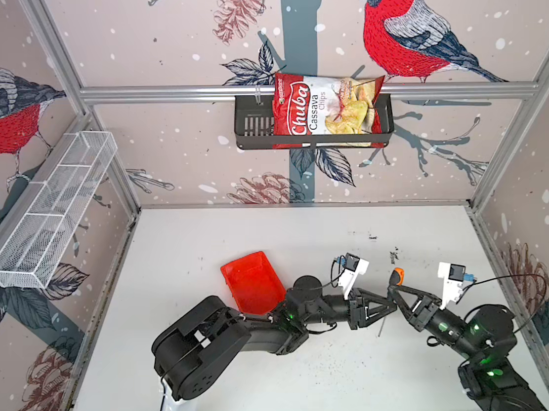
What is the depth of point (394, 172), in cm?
119.6
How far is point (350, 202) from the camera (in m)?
1.26
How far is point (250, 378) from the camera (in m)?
0.87
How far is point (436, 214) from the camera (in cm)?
121.0
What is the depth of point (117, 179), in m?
1.16
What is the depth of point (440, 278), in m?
0.70
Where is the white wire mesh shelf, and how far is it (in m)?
(61, 196), 0.827 m
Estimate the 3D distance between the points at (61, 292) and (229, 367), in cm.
60.2
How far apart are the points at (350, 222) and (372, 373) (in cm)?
52.6
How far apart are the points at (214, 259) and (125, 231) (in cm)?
37.4
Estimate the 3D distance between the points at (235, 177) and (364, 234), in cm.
46.4
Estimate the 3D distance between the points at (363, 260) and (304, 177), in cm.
53.1
